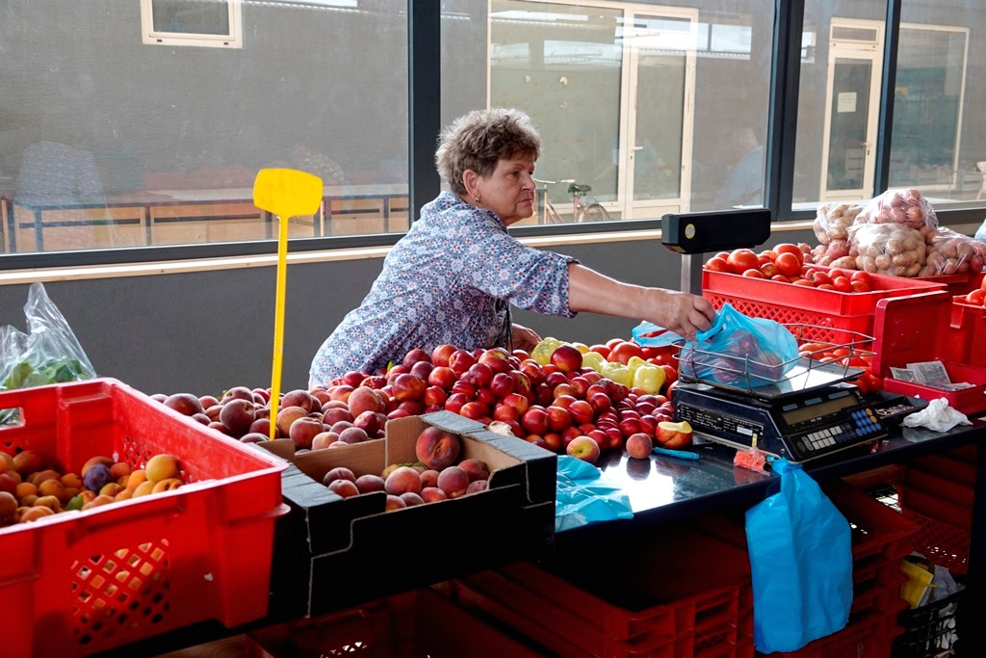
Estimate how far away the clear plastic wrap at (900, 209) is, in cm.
303.7
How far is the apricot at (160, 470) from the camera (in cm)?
131.7
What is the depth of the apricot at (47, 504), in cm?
127.7
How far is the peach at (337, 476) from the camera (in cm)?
143.7
